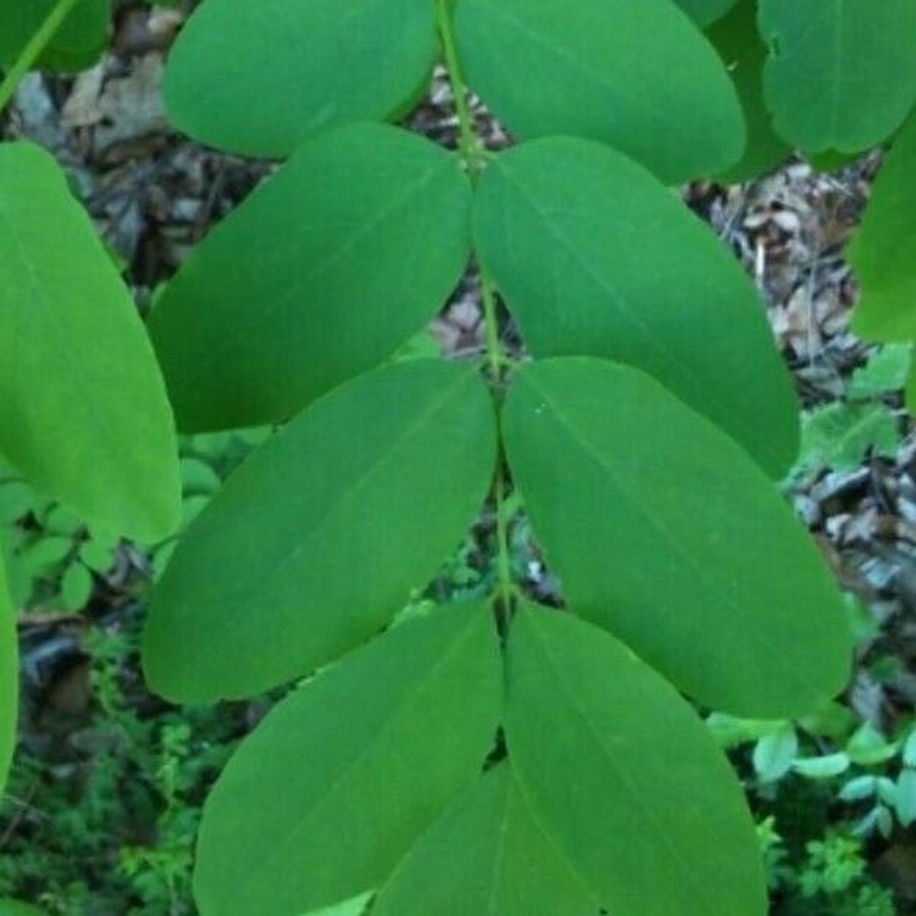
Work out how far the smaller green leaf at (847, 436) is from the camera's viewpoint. 39.0 inches from the camera.
